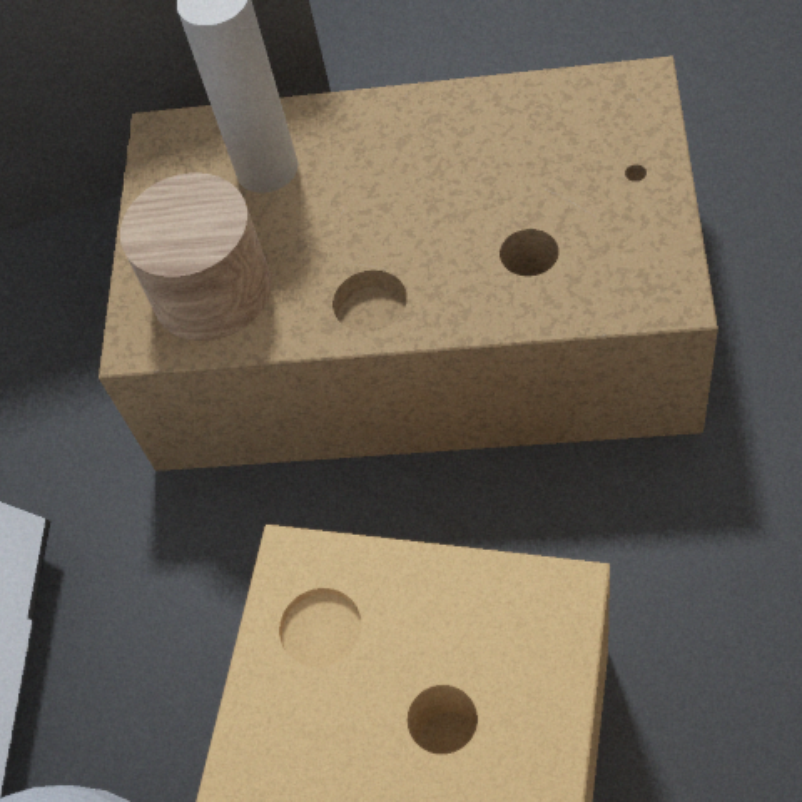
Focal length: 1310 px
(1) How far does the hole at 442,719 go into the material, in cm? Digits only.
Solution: 2.0
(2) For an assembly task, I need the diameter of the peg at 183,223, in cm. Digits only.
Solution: 3.4
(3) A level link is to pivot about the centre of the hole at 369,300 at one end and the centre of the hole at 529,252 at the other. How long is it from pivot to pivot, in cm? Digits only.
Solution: 4.6
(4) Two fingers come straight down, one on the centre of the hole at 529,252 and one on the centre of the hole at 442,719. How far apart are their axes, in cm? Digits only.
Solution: 13.3
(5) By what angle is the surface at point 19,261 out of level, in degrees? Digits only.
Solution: 0
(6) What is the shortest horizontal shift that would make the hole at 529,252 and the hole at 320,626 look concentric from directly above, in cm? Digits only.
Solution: 12.0
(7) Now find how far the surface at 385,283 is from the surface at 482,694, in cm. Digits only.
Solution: 12.5
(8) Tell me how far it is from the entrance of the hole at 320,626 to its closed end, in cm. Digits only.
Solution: 0.3
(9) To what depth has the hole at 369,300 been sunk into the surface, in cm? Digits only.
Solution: 0.8
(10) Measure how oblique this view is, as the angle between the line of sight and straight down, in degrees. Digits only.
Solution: 32
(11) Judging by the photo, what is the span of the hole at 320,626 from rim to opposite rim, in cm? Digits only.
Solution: 2.0
